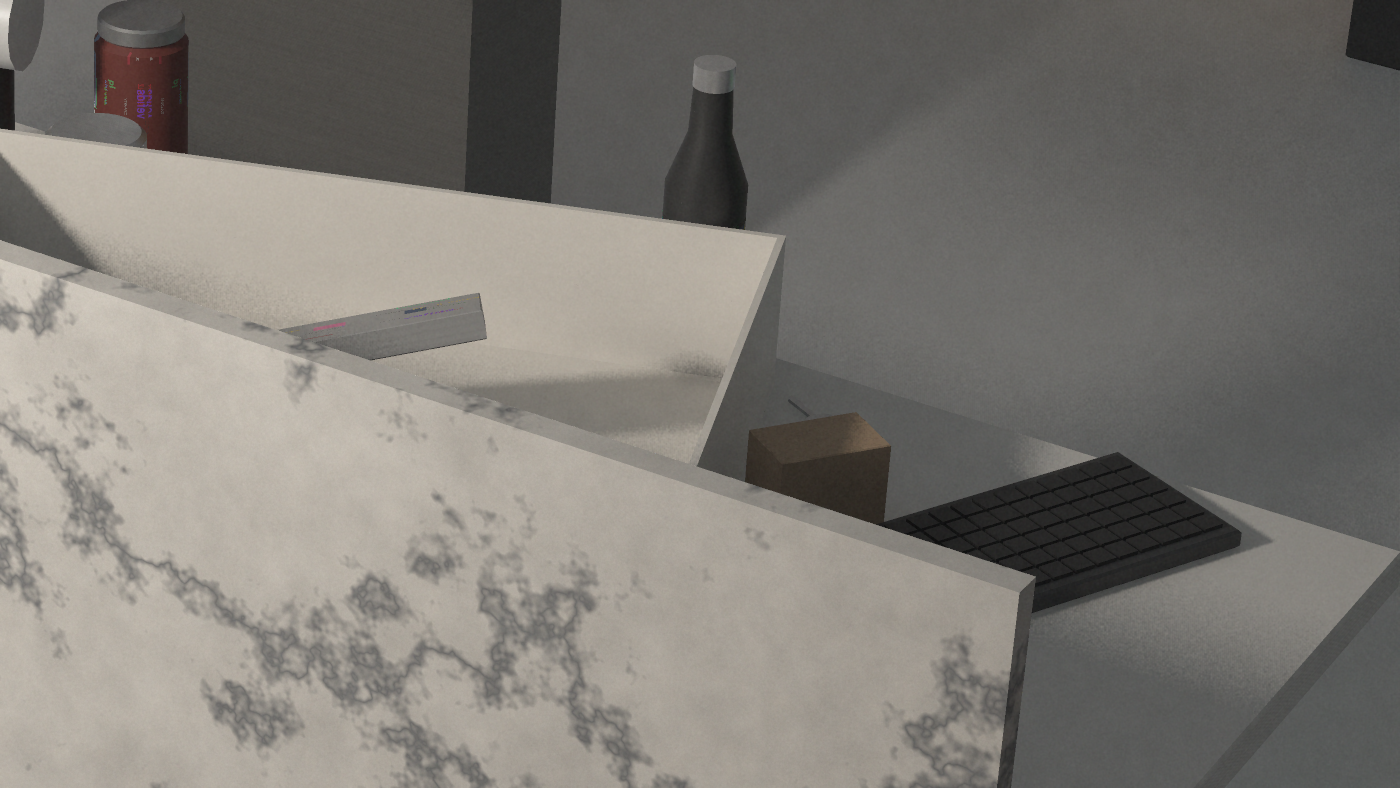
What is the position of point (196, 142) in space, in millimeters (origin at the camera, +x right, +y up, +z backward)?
(-579, 289, -4796)

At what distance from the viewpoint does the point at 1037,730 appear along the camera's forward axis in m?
2.613

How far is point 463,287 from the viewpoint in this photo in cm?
301.0

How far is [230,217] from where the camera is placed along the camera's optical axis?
3.018 m

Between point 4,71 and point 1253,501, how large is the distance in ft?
6.869

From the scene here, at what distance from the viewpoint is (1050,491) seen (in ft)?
9.387

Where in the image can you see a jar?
(144, 70)

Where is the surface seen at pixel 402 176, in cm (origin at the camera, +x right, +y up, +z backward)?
(-33.3, 24.4, -466.6)

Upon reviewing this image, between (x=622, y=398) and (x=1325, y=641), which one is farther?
(x=622, y=398)

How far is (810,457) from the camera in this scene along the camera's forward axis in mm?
2766

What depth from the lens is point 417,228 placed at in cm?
299.5

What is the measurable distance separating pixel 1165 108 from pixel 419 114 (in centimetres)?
154.7

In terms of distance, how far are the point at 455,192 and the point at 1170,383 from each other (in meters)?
2.229

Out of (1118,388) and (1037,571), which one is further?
(1118,388)

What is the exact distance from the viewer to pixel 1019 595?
7.030ft

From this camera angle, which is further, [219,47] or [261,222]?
[219,47]

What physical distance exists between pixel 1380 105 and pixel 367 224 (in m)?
3.140

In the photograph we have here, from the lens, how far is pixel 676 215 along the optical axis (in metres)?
2.966
